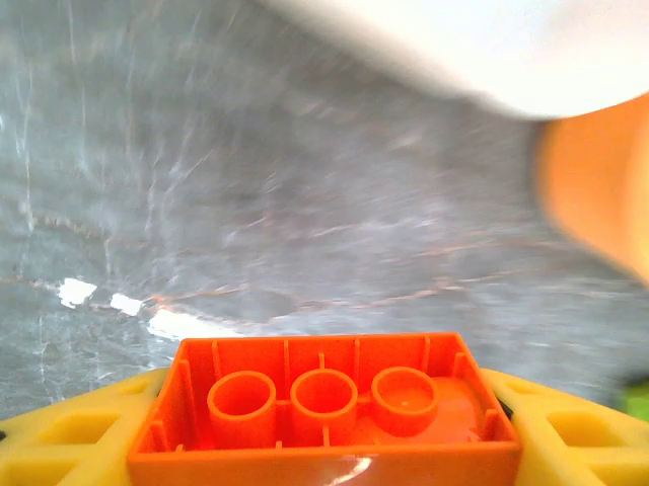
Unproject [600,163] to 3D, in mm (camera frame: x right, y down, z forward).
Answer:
(92, -26, 130)

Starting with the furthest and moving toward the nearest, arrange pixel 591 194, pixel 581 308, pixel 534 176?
1. pixel 581 308
2. pixel 534 176
3. pixel 591 194

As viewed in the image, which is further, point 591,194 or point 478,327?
point 478,327

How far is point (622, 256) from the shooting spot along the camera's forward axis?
0.438 feet

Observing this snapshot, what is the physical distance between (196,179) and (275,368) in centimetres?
9.7

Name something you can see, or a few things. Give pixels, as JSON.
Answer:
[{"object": "orange brick", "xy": [325, 409]}]

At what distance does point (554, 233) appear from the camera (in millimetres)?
187

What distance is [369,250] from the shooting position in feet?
0.57

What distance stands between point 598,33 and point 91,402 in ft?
0.57

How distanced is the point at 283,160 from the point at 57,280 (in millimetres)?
103

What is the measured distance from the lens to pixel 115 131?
0.15 metres

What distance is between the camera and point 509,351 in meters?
0.20

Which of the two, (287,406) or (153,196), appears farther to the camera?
(153,196)

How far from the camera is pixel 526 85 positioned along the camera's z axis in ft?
0.52

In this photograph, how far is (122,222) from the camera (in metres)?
0.16

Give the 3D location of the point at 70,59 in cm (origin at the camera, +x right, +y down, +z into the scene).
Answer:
(-8.8, -6.5, 13.9)

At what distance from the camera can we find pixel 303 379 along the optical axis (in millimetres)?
76

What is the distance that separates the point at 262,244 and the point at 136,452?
10.9 centimetres
